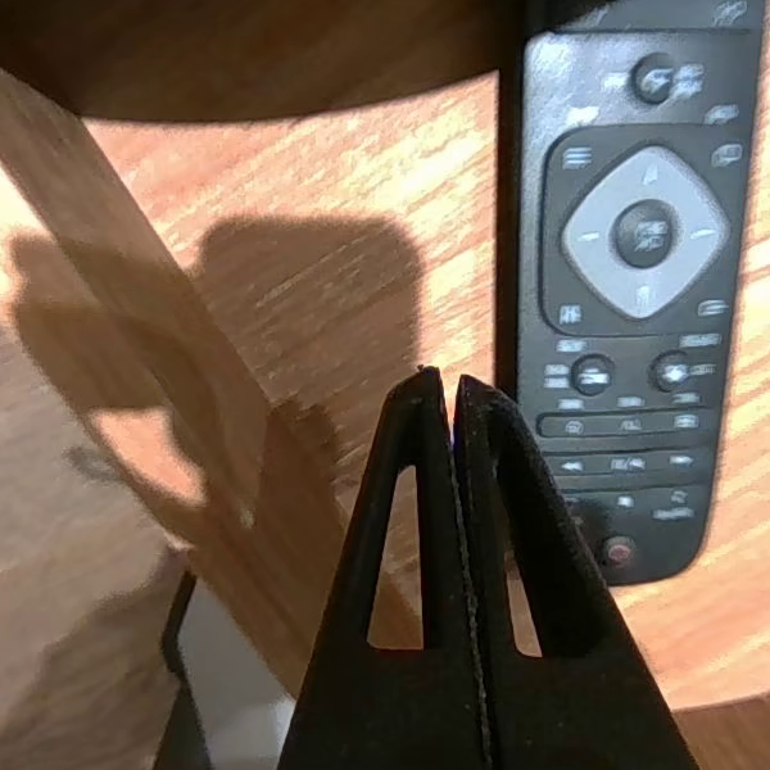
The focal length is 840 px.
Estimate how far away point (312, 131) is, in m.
0.171
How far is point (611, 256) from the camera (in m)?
0.162
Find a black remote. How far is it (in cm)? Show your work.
Position in the image: (628, 99)
Opposite edges: (501, 250), (738, 274)
Size in the image = √((738 - 501)² + (274 - 250)²) = 238 px
True size ≈ 4.7 cm
Depth = focal length · true size / size in the image = 840 · 4.7 / 238 = 16.6 cm
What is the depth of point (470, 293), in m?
0.184
